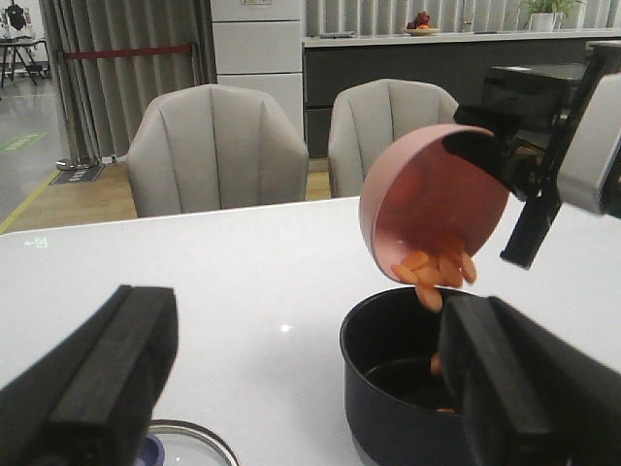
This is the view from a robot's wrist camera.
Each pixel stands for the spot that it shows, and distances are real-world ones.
The segment joining the spot at column 212, row 18 and the spot at column 45, row 336 has a length of 233 centimetres.
The direct distance between the spot at column 344, row 155 and the spot at column 2, row 318 works out to 85 centimetres.
The spot at column 212, row 18 lies at roughly 256 centimetres from the camera.
The direct distance between the spot at column 22, row 352 and the spot at column 437, row 189 works out to 49 centimetres.
Comparing how far the spot at column 45, row 336 and the spot at column 362, row 450 are from the camera, the nearer is the spot at column 362, row 450.
The spot at column 344, row 155 sits 125 centimetres from the camera.
Between the spot at column 437, row 189 and the spot at column 2, row 318, the nearer to the camera turns out to be the spot at column 437, row 189.
